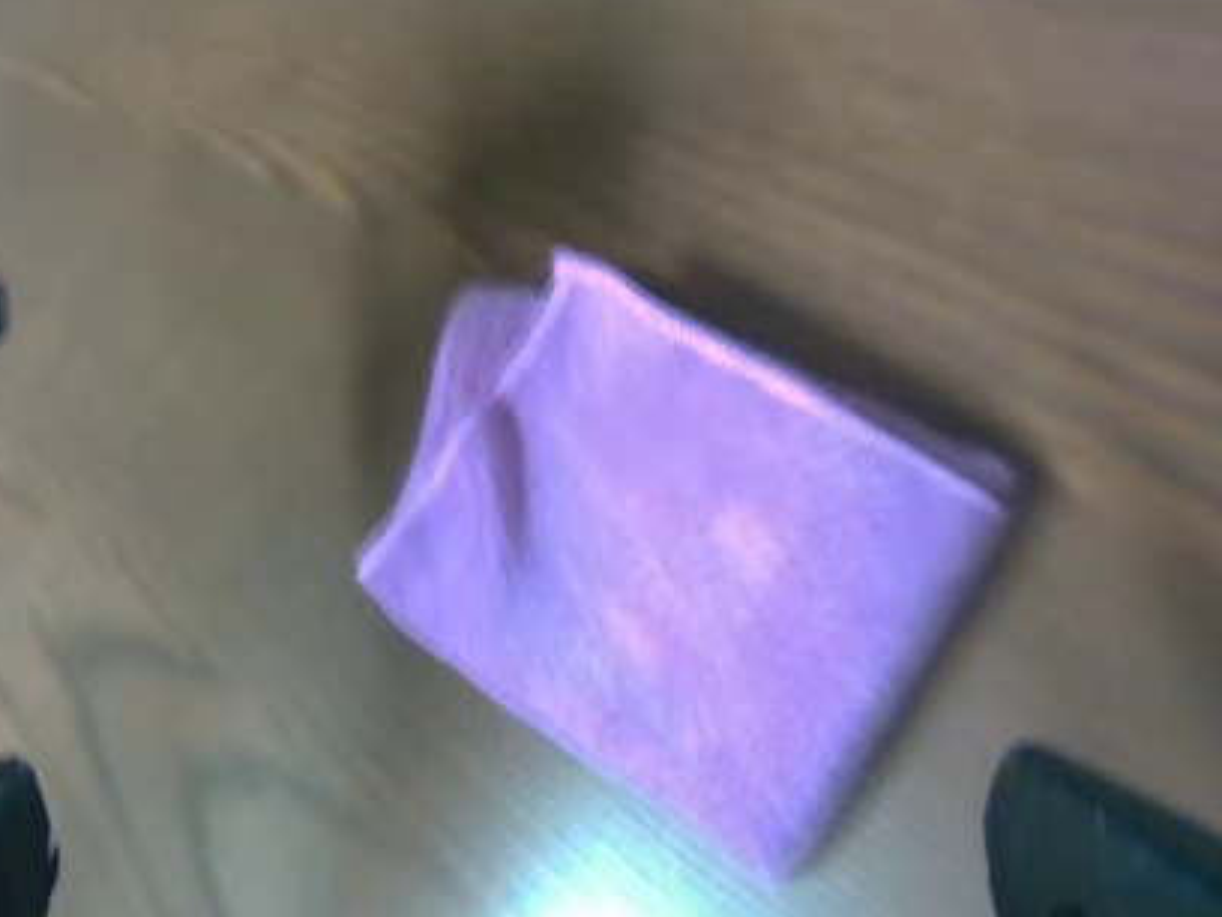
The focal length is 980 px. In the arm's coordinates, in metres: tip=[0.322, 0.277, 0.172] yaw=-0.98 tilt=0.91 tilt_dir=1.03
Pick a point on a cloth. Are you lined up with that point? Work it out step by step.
Cloth: pixel (675, 552)
Spot straight below the gripper: (847, 843)
Offset right in the image ≈ -0.028 m
Offset up in the image ≈ 0.069 m
Image right, in the arm's axes = (cos(yaw), sin(yaw)) = (cos(-0.98), sin(-0.98)) = (0.557, -0.830)
Image up, in the arm's axes = (-sin(yaw), cos(yaw)) = (0.830, 0.557)
Move = offset right × image right + offset up × image up = -0.028 × (0.557, -0.830) + 0.069 × (0.830, 0.557) = (0.042, 0.062) m
New position = tip + move = (0.322, 0.277) + (0.042, 0.062) = (0.364, 0.339) m
Length of the move = √(0.042² + 0.062²) = 0.075 m
Lined up (within 0.02 m)? 0.075 ≥ 0.02, so no
